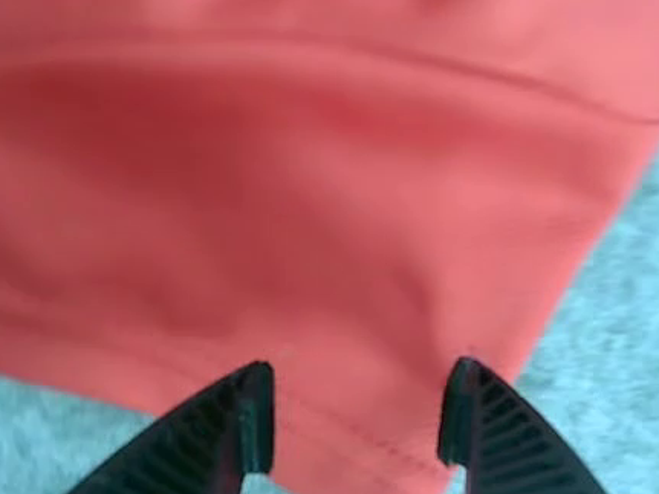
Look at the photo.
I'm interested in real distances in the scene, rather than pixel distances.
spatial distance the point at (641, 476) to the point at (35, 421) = 12.9 centimeters.
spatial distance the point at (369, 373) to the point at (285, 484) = 3.4 centimeters.
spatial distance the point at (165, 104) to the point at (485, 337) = 7.3 centimeters.
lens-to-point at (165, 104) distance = 12.8 centimeters.
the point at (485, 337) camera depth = 13.0 centimeters.
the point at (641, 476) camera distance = 14.4 centimeters.
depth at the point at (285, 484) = 14.9 centimeters.
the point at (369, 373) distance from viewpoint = 13.6 centimeters.
